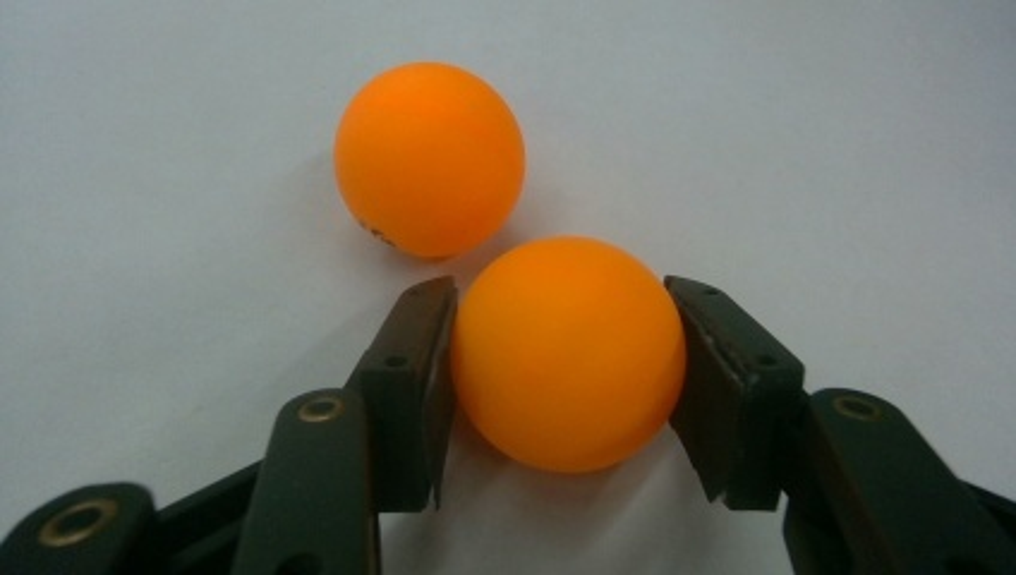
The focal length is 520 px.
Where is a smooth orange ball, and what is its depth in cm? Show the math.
Position in the image: (569, 334)
Opposite edges: (451, 354), (684, 354)
Size in the image = 684 - 451 = 233 px
Real size ≈ 3.6 cm
Distance from the camera = focal length × real size / size in the image = 520 × 3.6 / 233 = 8.0 cm
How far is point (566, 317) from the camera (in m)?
0.075
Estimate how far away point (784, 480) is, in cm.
7.0
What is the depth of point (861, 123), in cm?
16.3
